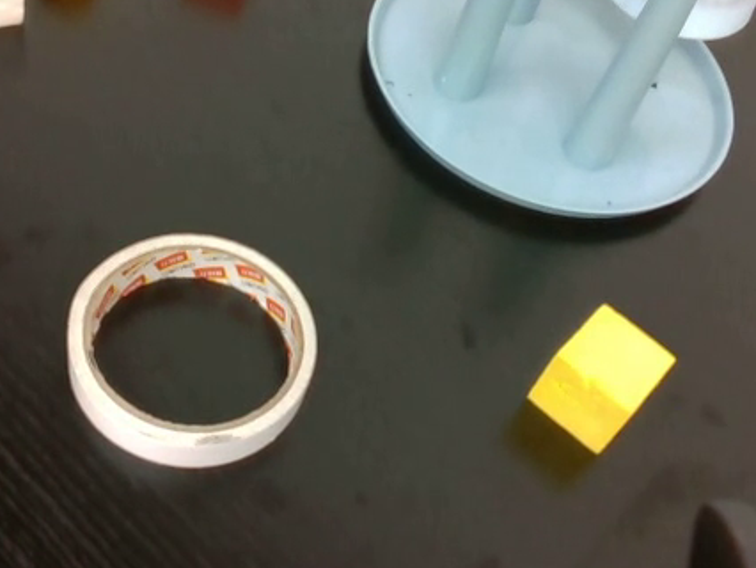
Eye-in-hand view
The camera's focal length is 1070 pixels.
I want a half-size crop that excludes the tape roll @ (x=169, y=258). Which half do I discard, left or right? Answer: left
Drawing a vertical line through the yellow block @ (x=611, y=366), how many of the tape roll @ (x=169, y=258) and the yellow block @ (x=611, y=366) lie strictly to its right in the picture: one or none? Answer: none
If a lidar swept both from the same distance, which of the yellow block @ (x=611, y=366) or the tape roll @ (x=169, y=258) would it hit with more beams? Answer: the tape roll
In a largest-first ranking, would it be wrong to place the yellow block @ (x=611, y=366) behind the tape roll @ (x=169, y=258)? Answer: no
